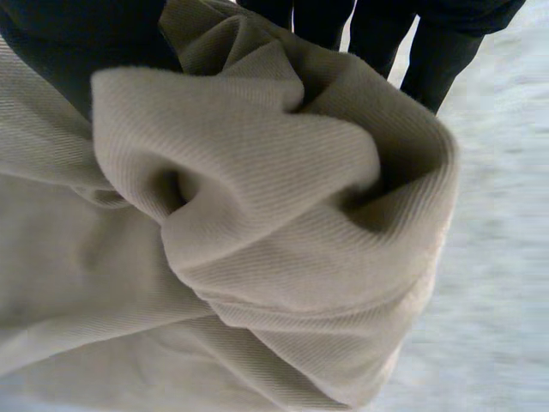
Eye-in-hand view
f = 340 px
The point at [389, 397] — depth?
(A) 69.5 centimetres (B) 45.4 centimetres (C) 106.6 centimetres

B

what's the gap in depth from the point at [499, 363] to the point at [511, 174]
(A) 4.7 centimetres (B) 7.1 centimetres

B

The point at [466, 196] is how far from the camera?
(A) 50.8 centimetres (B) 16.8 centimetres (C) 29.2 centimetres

A

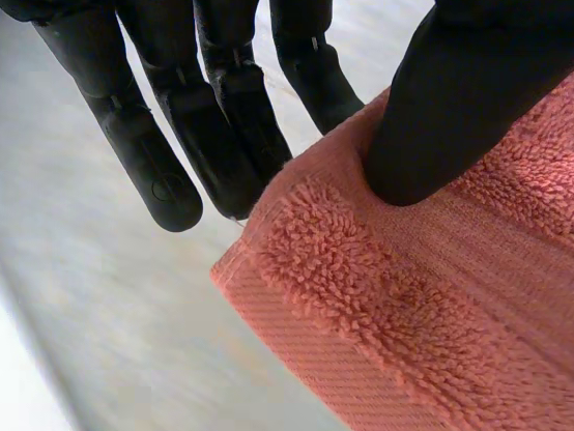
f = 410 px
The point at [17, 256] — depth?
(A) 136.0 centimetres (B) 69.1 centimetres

B

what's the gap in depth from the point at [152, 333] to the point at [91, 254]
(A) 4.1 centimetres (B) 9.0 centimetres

B

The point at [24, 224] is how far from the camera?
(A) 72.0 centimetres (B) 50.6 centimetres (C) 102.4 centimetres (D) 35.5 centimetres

A

